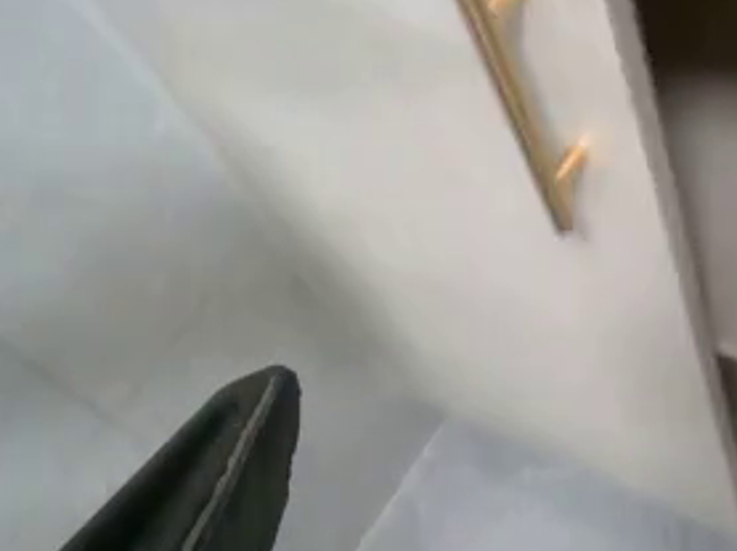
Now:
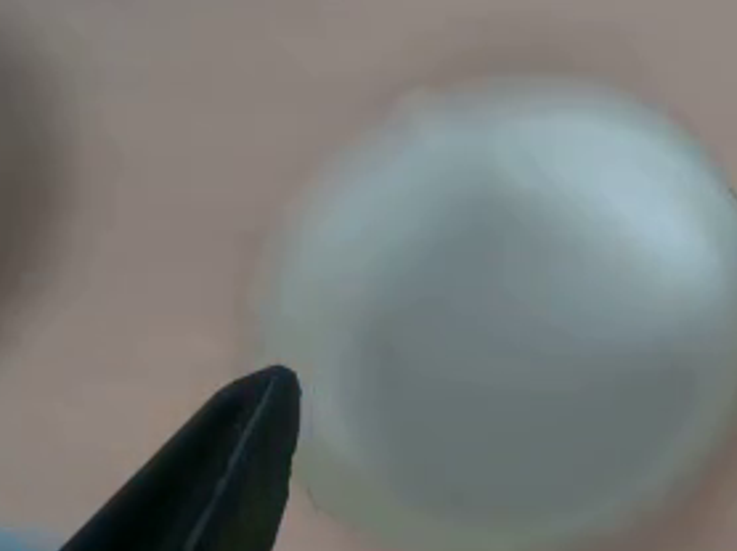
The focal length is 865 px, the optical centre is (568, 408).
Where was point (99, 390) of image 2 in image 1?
out of view
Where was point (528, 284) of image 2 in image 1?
out of view
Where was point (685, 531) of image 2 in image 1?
out of view
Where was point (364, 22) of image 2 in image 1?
out of view
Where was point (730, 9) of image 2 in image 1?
out of view
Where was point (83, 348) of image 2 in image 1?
out of view
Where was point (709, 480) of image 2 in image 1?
out of view
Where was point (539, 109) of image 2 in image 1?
out of view
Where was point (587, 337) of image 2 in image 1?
out of view
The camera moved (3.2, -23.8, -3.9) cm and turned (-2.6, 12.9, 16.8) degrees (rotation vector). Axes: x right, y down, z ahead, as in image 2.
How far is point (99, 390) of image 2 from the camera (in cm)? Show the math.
Same point in image 1: out of view, so can't triangulate
Depth ~ 30.7 cm
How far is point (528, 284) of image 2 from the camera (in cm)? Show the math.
Same point in image 1: out of view, so can't triangulate
Depth ~ 28.4 cm
